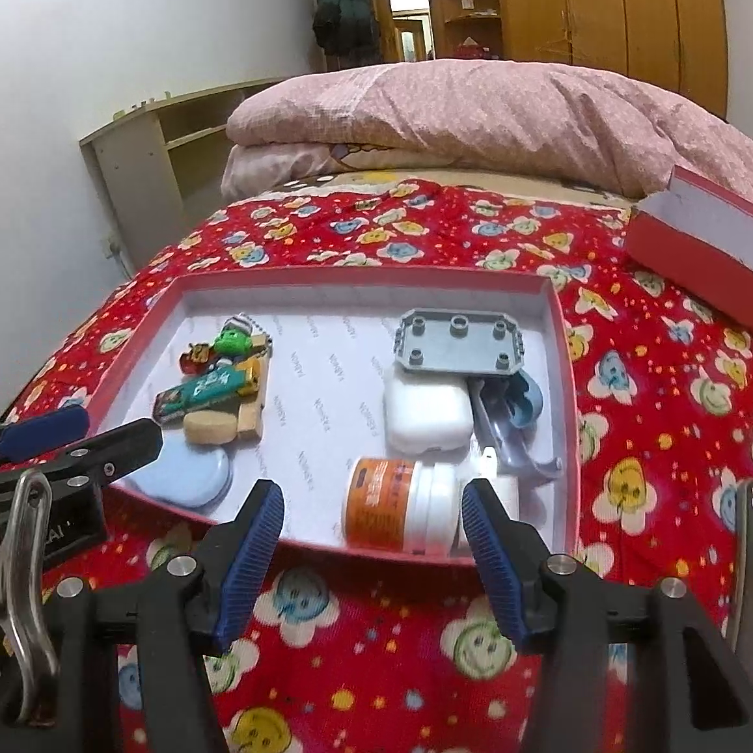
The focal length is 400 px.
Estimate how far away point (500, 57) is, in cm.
199.0
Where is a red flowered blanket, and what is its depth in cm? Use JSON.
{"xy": [668, 416], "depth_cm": 19.1}
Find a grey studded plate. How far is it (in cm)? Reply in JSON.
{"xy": [463, 342], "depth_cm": 21.4}
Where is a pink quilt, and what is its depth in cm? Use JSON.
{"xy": [505, 117], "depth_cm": 54.2}
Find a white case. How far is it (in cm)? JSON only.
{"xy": [427, 416], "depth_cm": 19.1}
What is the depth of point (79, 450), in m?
0.112
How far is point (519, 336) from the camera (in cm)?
21.2
